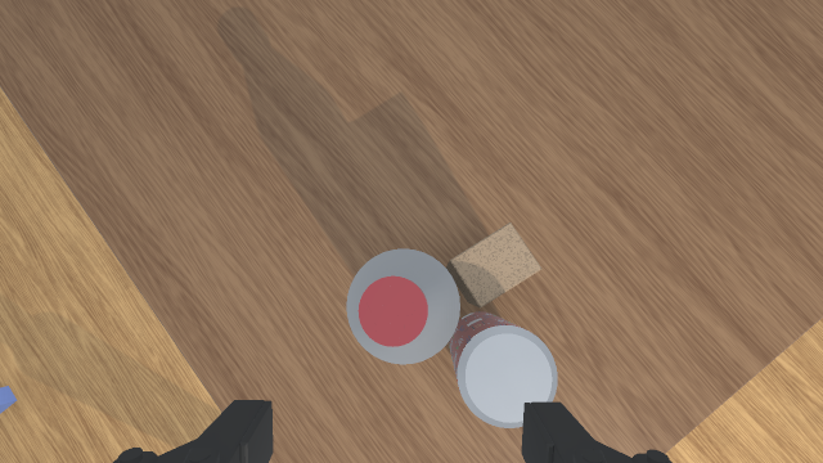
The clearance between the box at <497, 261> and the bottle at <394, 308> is 0.005 m.
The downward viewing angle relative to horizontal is 82°.
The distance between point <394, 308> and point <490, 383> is 0.078 m.
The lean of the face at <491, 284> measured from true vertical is 90°.
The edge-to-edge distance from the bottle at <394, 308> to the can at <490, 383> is 0.008 m.
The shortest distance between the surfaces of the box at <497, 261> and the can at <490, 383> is 0.009 m.
